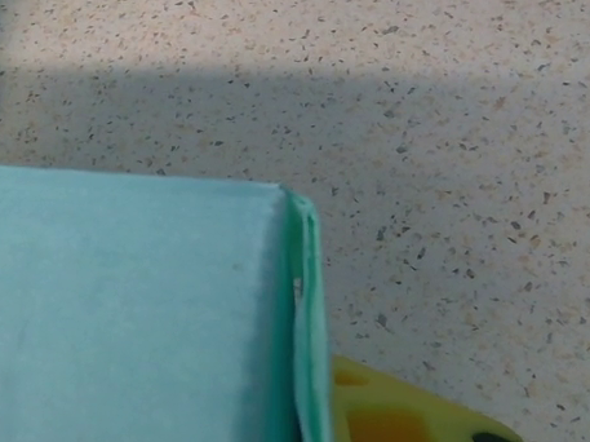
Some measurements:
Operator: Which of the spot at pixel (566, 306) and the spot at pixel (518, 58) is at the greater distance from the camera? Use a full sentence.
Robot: Of the spot at pixel (566, 306) and the spot at pixel (518, 58), the one farther from the camera is the spot at pixel (518, 58).
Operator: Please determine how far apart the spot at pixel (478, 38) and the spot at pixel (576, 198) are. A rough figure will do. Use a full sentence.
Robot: The distance separating the spot at pixel (478, 38) and the spot at pixel (576, 198) is roughly 3 inches.
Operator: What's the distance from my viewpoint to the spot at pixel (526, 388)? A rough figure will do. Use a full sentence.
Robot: The z-distance from the camera to the spot at pixel (526, 388) is 6 inches.
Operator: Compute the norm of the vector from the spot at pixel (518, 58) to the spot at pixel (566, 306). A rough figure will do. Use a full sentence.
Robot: distance from the spot at pixel (518, 58) to the spot at pixel (566, 306) is roughly 4 inches
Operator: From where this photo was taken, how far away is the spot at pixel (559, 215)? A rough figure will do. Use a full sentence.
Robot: The spot at pixel (559, 215) appears at a camera distance of 7 inches.
